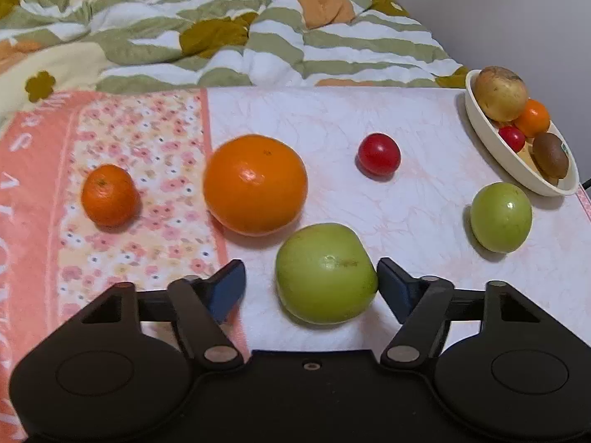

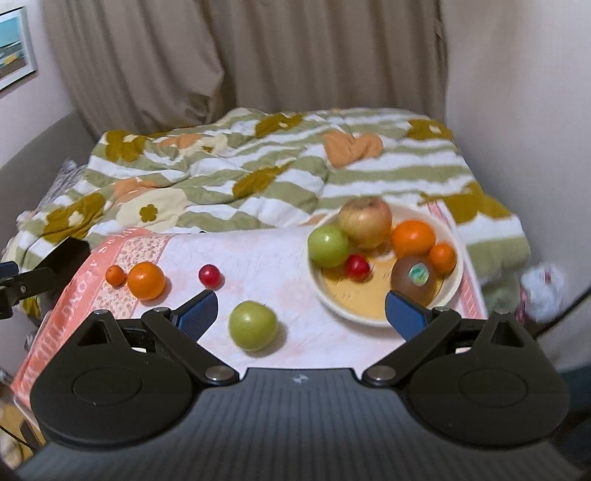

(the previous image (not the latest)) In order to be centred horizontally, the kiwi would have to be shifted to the left.
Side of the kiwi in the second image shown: right.
